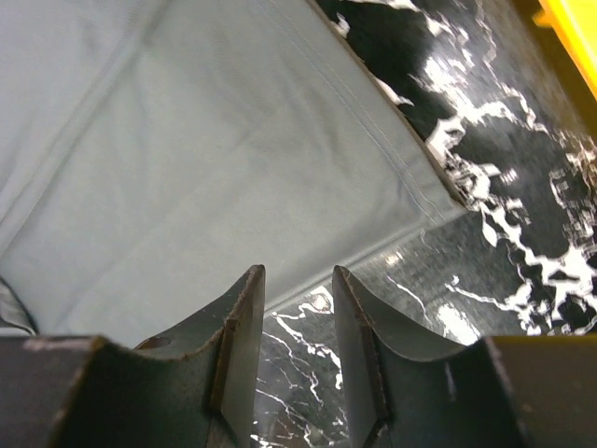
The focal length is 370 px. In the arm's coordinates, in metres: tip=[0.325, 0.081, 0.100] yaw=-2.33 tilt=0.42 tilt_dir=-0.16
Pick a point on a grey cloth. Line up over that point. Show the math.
Grey cloth: at (216, 140)
Where the gripper would land: (335, 187)
Gap right in the image ≈ -0.075 m
Gap up in the image ≈ 0.025 m
Image right, in the arm's axes = (cos(yaw), sin(yaw)) = (cos(-2.33), sin(-2.33)) = (-0.688, -0.725)
Image up, in the arm's axes = (-sin(yaw), cos(yaw)) = (0.725, -0.688)
Move = gap right × image right + gap up × image up = -0.075 × (-0.688, -0.725) + 0.025 × (0.725, -0.688) = (0.070, 0.037) m
New position = tip + move = (0.325, 0.081) + (0.070, 0.037) = (0.395, 0.118) m
Distance to move = √(0.070² + 0.037²) = 0.079 m
Already lined up (within 0.02 m)? 0.079 ≥ 0.02, so no
